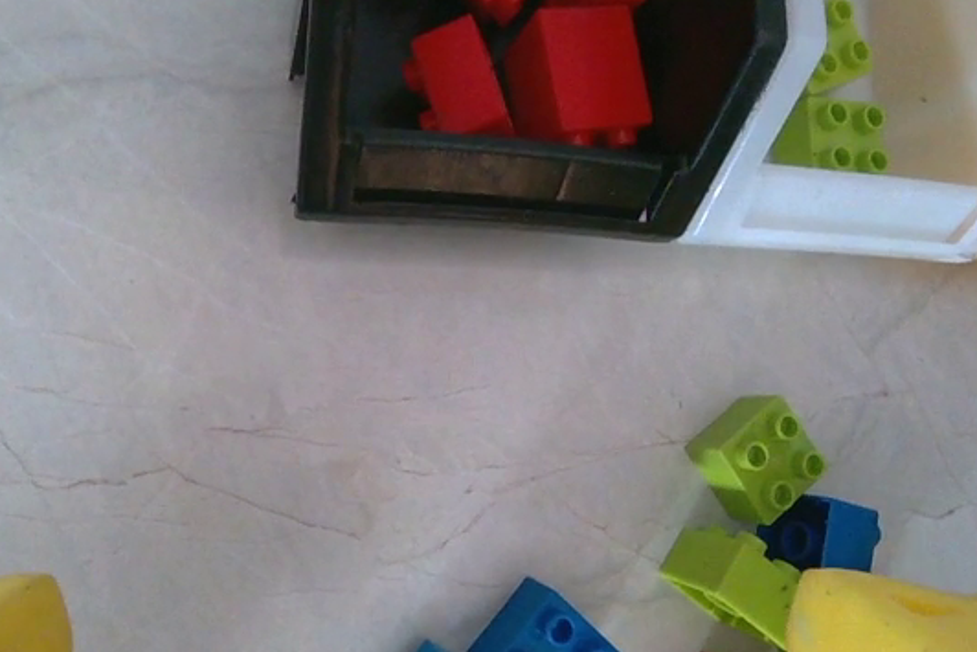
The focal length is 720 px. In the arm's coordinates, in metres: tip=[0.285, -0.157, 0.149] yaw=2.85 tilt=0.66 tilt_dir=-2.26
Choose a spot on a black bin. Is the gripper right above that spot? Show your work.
Black bin: pixel (487, 179)
Going straight down, the gripper lands at: (299, 515)
Gap right in the image ≈ 0.045 m
Gap up in the image ≈ 0.094 m
Image right, in the arm's axes = (cos(yaw), sin(yaw)) = (cos(2.85), sin(2.85)) = (-0.958, 0.287)
Image up, in the arm's axes = (-sin(yaw), cos(yaw)) = (-0.287, -0.958)
Move = gap right * image right + gap up * image up = 0.045 * (-0.958, 0.287) + 0.094 * (-0.287, -0.958) = (-0.070, -0.077) m
New position = tip + move = (0.285, -0.157) + (-0.070, -0.077) = (0.215, -0.234) m
Distance to move = sqrt((-0.070)^2 + (-0.077)^2) = 0.104 m
Lined up (within 0.02 m)? 0.104 >= 0.02, so no
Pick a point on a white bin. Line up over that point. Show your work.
White bin: pixel (854, 208)
Going straight down, the gripper lands at: (299, 515)
Gap right in the image ≈ 0.171 m
Gap up in the image ≈ 0.096 m
Image right, in the arm's axes = (cos(yaw), sin(yaw)) = (cos(2.85), sin(2.85)) = (-0.958, 0.287)
Image up, in the arm's axes = (-sin(yaw), cos(yaw)) = (-0.287, -0.958)
Move = gap right * image right + gap up * image up = 0.171 * (-0.958, 0.287) + 0.096 * (-0.287, -0.958) = (-0.191, -0.043) m
New position = tip + move = (0.285, -0.157) + (-0.191, -0.043) = (0.094, -0.200) m
Distance to move = sqrt((-0.191)^2 + (-0.043)^2) = 0.196 m
Lined up already (within 0.02 m)? 0.196 >= 0.02, so no
